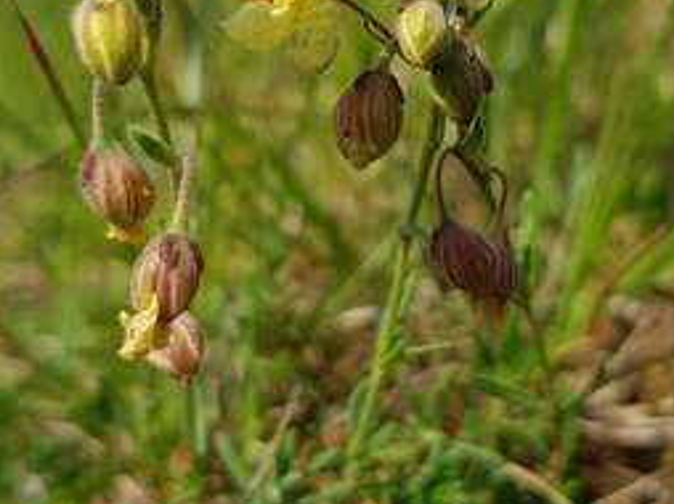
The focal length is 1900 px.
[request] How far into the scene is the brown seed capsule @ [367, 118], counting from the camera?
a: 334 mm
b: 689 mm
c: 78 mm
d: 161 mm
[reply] d
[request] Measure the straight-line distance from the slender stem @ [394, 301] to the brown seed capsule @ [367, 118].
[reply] 17 mm.
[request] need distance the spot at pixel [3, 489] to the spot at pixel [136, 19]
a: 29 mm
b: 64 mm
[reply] b
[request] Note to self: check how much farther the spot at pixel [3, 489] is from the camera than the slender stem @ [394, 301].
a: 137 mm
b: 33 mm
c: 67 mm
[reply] b
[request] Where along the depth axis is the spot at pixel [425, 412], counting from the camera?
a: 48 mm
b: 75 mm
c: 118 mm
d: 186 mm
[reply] d
